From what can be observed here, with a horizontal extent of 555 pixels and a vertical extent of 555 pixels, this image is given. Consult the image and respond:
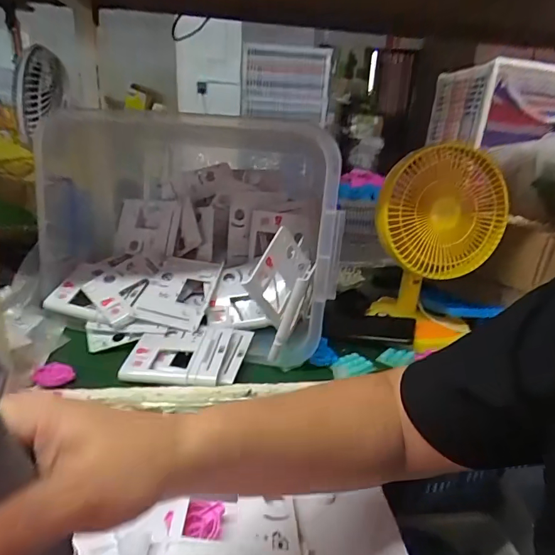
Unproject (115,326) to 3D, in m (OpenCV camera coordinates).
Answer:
(-0.267, 0.080, 0.686)

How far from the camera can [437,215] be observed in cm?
67.7

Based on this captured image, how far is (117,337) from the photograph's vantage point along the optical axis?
684 millimetres

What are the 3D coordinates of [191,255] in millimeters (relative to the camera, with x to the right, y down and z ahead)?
(-165, -43, 799)

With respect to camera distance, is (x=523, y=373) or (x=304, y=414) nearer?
(x=523, y=373)

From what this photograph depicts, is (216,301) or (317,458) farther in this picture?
(216,301)

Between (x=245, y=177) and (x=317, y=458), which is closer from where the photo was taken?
(x=317, y=458)

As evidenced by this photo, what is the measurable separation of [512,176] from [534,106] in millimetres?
1151

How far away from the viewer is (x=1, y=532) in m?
0.161

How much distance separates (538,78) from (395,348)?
6.986 ft

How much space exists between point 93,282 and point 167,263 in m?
0.127

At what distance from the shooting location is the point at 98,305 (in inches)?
27.61

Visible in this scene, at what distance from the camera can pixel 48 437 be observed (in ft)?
0.632

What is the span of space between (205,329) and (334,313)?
10.75 inches

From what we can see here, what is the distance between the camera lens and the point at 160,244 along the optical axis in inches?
33.79

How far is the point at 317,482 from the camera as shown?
0.299 meters

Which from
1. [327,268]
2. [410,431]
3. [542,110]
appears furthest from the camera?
[542,110]

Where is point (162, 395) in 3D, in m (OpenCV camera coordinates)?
(-0.155, 0.159, 0.559)

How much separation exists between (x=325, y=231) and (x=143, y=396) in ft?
1.100

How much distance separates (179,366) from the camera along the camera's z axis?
61.8 centimetres

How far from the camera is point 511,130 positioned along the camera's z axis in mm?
2217

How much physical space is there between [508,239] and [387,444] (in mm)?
568

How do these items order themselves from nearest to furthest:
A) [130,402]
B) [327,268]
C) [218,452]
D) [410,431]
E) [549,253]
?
1. [218,452]
2. [410,431]
3. [130,402]
4. [327,268]
5. [549,253]
